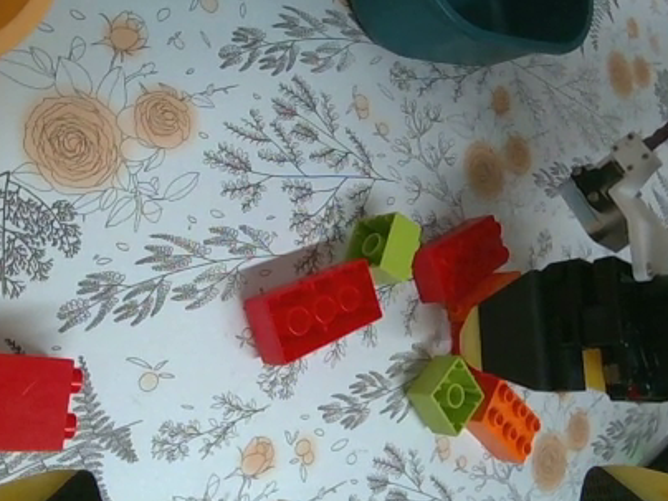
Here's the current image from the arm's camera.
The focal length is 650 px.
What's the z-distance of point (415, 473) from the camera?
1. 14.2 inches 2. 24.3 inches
1
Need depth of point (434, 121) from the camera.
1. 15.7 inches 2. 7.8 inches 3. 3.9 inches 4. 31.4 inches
1
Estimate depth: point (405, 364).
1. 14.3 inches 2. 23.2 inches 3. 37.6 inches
1
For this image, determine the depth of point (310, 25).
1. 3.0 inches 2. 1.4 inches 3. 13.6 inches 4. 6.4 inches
3
